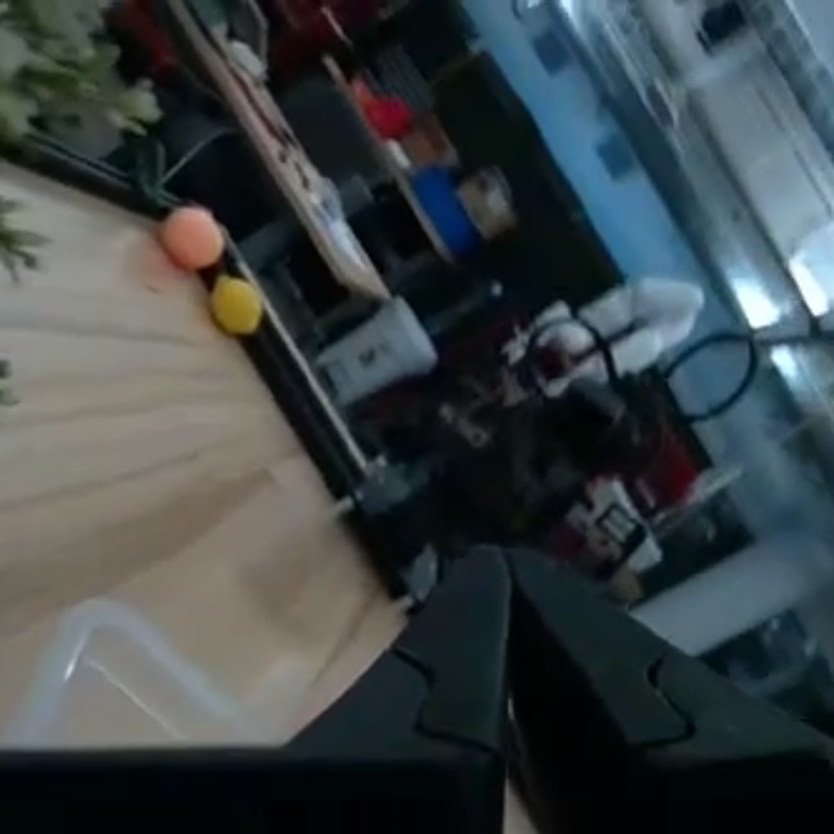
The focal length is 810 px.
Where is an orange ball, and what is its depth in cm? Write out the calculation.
Location: (191, 239)
Edge pixels: (169, 214), (216, 261)
Apparent size = sqrt((216 - 169)^2 + (261 - 214)^2) = 66 px
True size: about 5.6 cm
Depth = focal length * true size / apparent size = 810 * 5.6 / 66 = 68.7 cm
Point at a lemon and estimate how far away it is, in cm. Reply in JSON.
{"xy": [234, 304], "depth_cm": 73.3}
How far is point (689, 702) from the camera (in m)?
0.065
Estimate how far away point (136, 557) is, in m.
0.411
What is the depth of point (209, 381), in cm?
63.9
